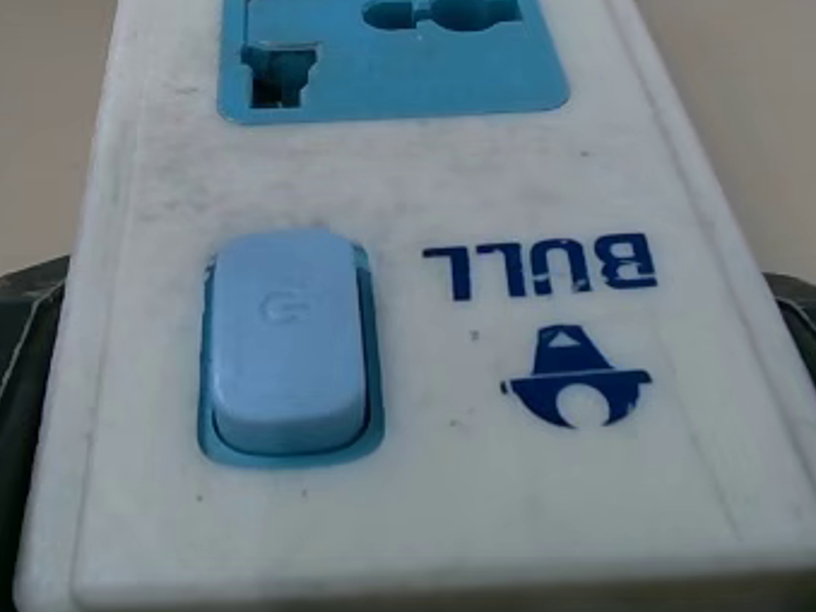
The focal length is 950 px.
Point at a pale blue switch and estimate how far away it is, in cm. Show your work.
Position in the image: (285, 338)
Edge pixels: (281, 232), (290, 456)
Apparent span = √((290 - 281)² + (456 - 232)²) = 224 px
Physical span ≈ 1.7 cm
Depth = focal length × physical span / apparent span = 950 × 1.7 / 224 = 7.2 cm
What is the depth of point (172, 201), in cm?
7.8
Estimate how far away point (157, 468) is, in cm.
6.2
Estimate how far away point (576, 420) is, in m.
0.064
